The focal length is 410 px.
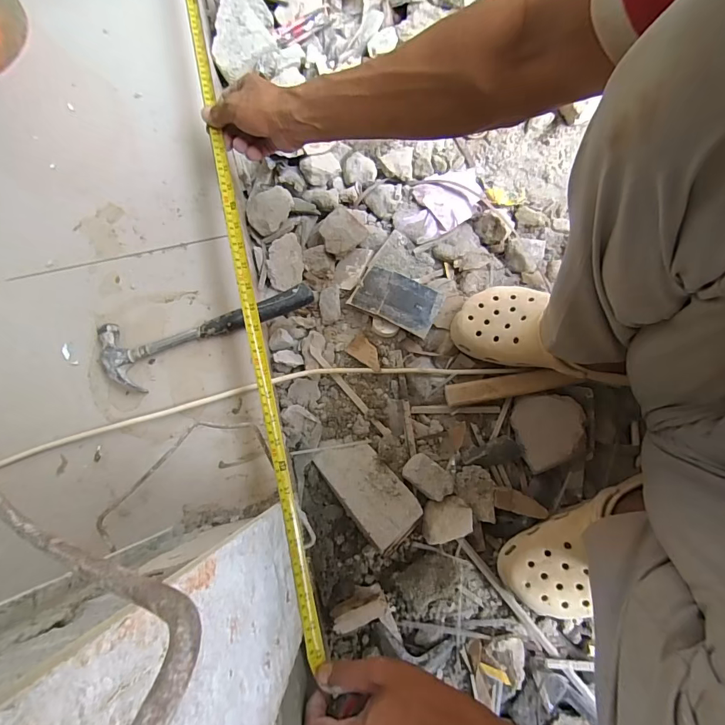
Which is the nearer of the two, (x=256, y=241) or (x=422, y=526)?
(x=422, y=526)

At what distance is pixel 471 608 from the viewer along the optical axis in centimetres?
54.2

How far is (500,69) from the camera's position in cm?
31.1

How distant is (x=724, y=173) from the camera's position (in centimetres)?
15.3

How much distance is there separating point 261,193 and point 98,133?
23.6 cm

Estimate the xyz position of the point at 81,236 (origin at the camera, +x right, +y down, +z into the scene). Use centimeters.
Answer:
(-38.3, -17.2, 56.2)

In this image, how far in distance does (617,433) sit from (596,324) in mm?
258

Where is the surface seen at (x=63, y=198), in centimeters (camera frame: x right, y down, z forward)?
(-41.4, -22.8, 57.1)

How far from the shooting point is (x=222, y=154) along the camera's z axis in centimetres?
49.4

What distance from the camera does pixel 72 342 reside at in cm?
53.3

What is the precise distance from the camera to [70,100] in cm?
60.2

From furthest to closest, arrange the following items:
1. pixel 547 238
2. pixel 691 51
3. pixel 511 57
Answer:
pixel 547 238, pixel 511 57, pixel 691 51

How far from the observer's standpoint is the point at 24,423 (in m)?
0.509

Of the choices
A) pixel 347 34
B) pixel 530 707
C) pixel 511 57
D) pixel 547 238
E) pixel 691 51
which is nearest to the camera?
pixel 691 51

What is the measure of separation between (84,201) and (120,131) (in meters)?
0.122

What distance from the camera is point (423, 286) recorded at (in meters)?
0.599

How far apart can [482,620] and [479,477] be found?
0.602 ft

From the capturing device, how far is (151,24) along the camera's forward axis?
0.630 meters

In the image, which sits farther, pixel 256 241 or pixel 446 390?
pixel 256 241

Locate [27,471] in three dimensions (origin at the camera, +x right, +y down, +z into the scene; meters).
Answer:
(-0.402, 0.131, 0.495)

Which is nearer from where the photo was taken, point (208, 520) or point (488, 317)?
point (208, 520)

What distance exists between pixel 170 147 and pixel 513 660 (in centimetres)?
82.1

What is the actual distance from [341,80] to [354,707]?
0.568 meters
